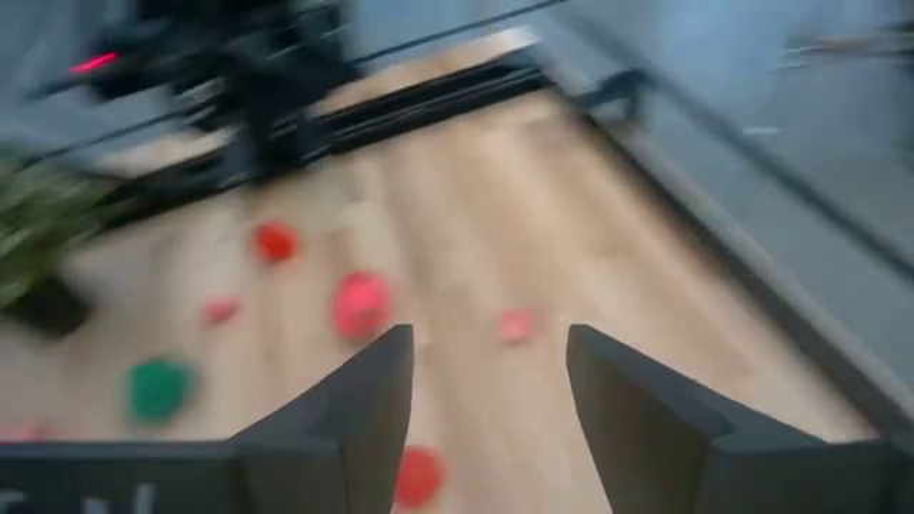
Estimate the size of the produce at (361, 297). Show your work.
Physical size: about 5.8 cm
Edges: (361, 271), (361, 339)
Size in the image = 339 - 271 = 68 px
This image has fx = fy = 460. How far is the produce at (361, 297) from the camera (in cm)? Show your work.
Depth = focal length * physical size / size in the image = 460 * 5.8 / 68 = 39.2 cm
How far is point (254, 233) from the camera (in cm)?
52.4
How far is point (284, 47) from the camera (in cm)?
37.6
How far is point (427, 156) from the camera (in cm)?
56.6
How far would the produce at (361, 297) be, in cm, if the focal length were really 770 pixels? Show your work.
Depth = focal length * physical size / size in the image = 770 * 5.8 / 68 = 65.7 cm
